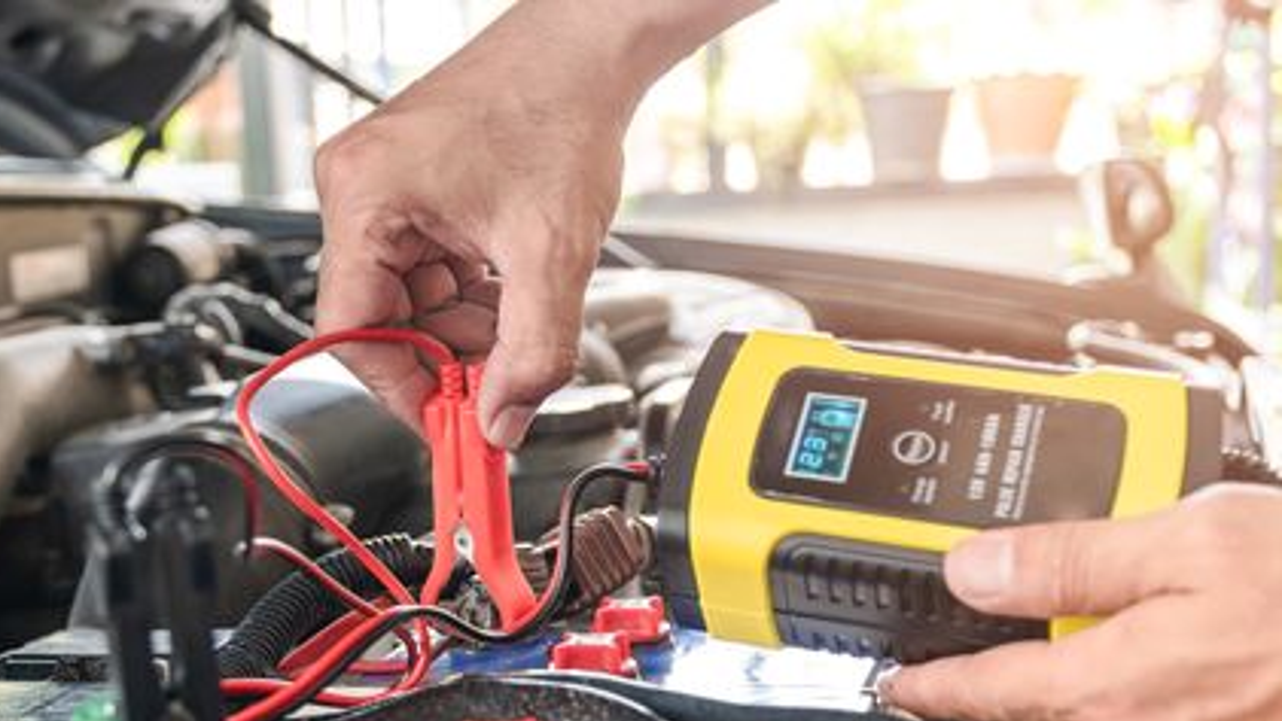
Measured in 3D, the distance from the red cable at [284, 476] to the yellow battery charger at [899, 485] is 0.25 m.
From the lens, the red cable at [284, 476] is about 1.09 m away.
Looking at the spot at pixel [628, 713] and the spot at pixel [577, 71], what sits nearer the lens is the spot at pixel [628, 713].
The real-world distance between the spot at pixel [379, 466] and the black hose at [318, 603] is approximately 0.28 m.
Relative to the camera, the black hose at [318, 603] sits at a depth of 1.08 m.
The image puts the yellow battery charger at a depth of 0.96 m.
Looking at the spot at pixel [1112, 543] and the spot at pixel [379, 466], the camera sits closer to the spot at pixel [1112, 543].
